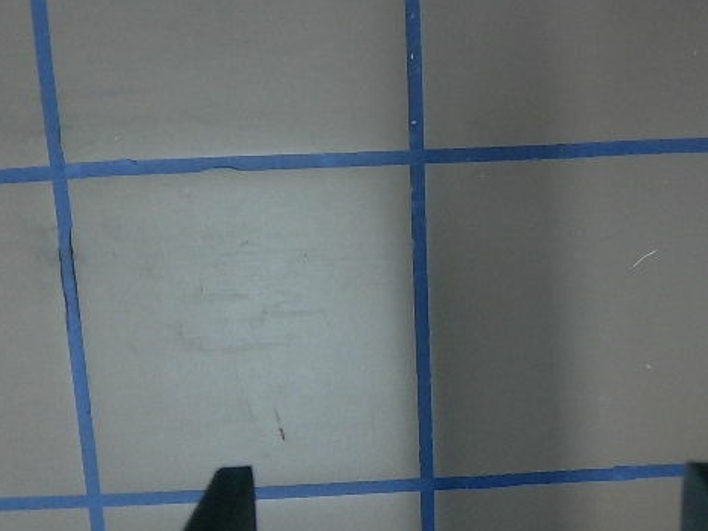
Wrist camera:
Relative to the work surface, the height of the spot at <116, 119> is 0.0 centimeters.
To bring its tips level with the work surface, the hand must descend 32.9 centimeters.
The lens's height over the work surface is 47.9 centimeters.
